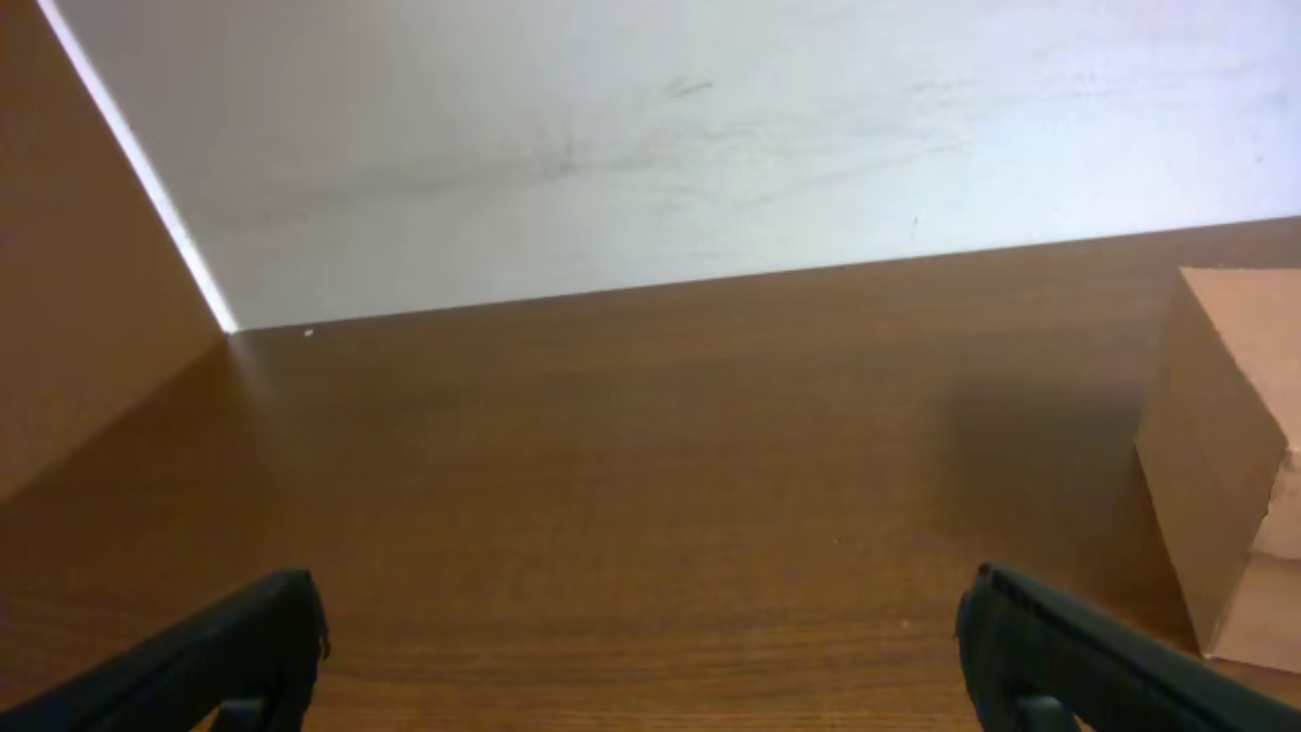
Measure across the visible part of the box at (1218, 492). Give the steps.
Physical span ≈ 15.7 cm
Edge pixels: (1218, 271), (1218, 655)
Span in pixels = 655 − 271 = 384 px
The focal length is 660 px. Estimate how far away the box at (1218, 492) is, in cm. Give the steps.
Depth = focal length × physical span / span in pixels = 660 × 15.7 / 384 = 27.0 cm
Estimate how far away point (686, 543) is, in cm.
33.7
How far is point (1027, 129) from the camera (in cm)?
53.7
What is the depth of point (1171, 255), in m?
0.529
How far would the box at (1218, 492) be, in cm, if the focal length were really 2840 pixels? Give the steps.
Depth = focal length × physical span / span in pixels = 2840 × 15.7 / 384 = 116.1 cm
